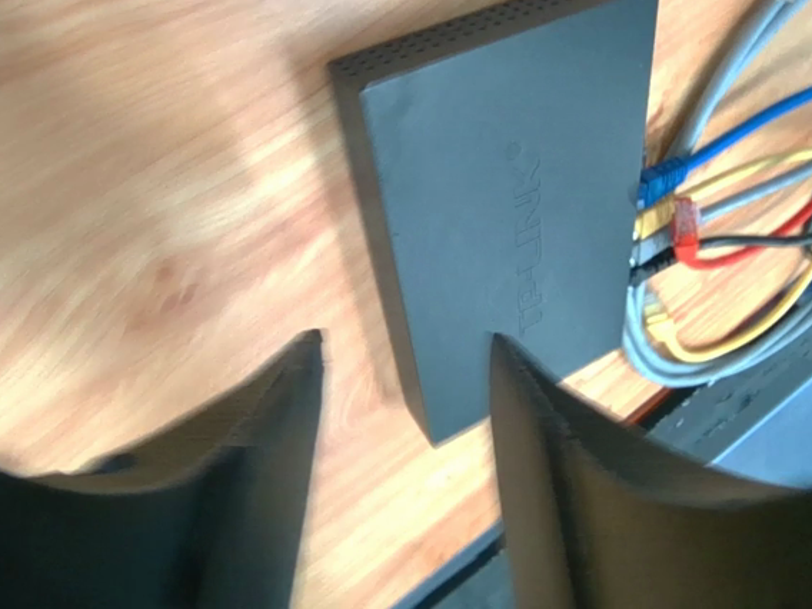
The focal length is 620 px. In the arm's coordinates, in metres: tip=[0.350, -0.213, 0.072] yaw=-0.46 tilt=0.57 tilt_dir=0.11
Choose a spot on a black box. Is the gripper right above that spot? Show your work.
Black box: pixel (493, 105)
Spot straight below the gripper: (305, 224)
Gap right in the image ≈ 0.052 m
Gap up in the image ≈ 0.040 m
Image right, in the arm's axes = (cos(yaw), sin(yaw)) = (cos(-0.46), sin(-0.46)) = (0.896, -0.444)
Image up, in the arm's axes = (-sin(yaw), cos(yaw)) = (0.444, 0.896)
Move = gap right * image right + gap up * image up = 0.052 * (0.896, -0.444) + 0.040 * (0.444, 0.896) = (0.064, 0.013) m
Goal = tip + move = (0.350, -0.213) + (0.064, 0.013) = (0.414, -0.200) m
Length of the move = sqrt(0.064^2 + 0.013^2) = 0.065 m
Lined up (within 0.02 m)? 0.065 >= 0.02, so no
